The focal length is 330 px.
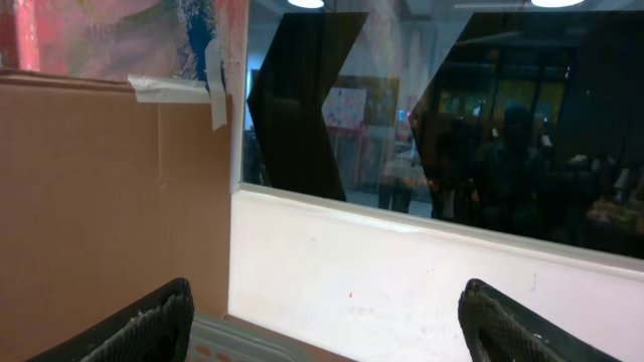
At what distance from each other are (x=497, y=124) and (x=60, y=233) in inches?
29.78

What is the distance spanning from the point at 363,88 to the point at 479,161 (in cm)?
28.2

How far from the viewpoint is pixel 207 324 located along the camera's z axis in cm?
45.5

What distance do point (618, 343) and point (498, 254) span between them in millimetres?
249

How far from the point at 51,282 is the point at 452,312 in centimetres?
70.6

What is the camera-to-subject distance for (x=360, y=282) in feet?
2.441

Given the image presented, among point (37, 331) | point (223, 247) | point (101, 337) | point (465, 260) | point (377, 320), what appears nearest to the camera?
point (101, 337)

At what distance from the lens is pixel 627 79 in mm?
552

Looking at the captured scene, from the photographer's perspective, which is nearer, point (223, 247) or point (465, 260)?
point (465, 260)

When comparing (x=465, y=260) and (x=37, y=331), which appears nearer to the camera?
(x=37, y=331)

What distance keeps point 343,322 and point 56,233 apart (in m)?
0.594

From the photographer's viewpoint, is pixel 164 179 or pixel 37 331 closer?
pixel 37 331

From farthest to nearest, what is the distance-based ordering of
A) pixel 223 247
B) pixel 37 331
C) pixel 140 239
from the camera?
1. pixel 223 247
2. pixel 140 239
3. pixel 37 331

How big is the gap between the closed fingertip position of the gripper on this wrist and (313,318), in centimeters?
77.5

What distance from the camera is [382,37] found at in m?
0.674

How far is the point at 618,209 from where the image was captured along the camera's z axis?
587 mm

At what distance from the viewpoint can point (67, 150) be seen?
0.455 meters

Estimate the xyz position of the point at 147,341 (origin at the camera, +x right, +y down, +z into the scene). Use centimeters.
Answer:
(-4.2, 3.8, 7.7)

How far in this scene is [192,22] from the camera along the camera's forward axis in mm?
625

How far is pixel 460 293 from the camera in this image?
2.194ft

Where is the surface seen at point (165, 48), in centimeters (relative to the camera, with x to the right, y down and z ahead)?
(-28.4, -23.8, 58.0)

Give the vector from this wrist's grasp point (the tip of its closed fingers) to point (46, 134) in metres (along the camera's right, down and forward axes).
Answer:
(-0.367, -0.097, 0.334)

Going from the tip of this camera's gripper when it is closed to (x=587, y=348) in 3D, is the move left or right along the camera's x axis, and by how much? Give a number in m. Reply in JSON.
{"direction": "right", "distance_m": 0.048}

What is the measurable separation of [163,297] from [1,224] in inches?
18.76

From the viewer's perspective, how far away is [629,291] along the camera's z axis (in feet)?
1.875

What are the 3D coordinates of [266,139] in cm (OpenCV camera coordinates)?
(-14.4, -10.5, 81.1)

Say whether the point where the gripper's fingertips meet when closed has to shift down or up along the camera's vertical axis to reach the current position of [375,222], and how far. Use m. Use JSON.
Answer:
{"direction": "down", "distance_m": 0.056}
